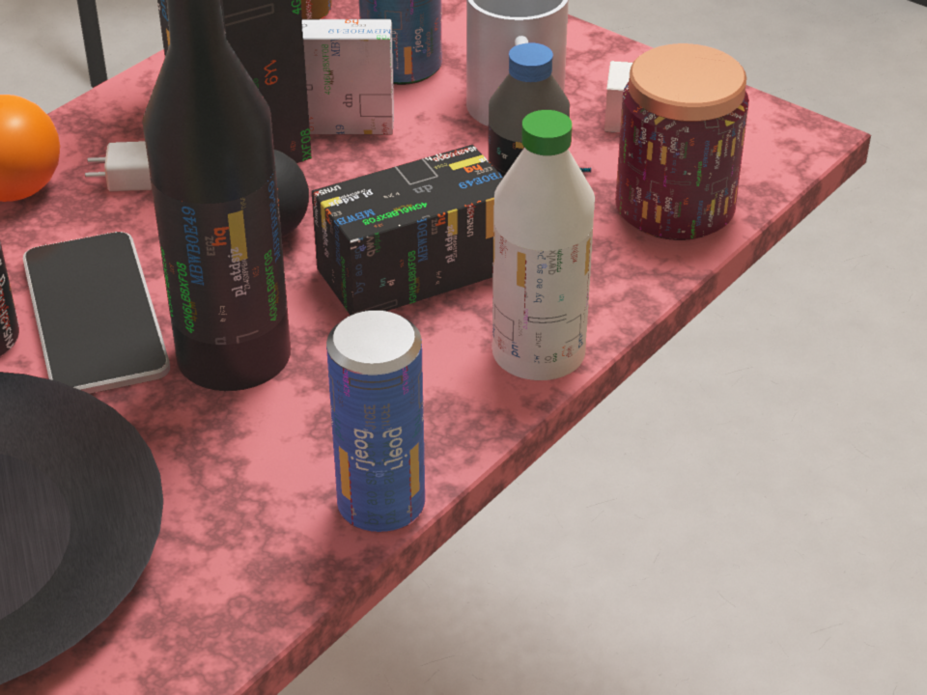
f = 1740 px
Input: Would a 7 cm slot accommodate the can at (378, 420) widthwise?
Output: Yes
Input: Report the depth value at the charger. Answer in cm. Round it.
Output: Around 128 cm
Input: Could you tell me how far apart the box at (407, 231) and the phone at (95, 313) really are? Answer in cm. Round it.
Output: Around 22 cm
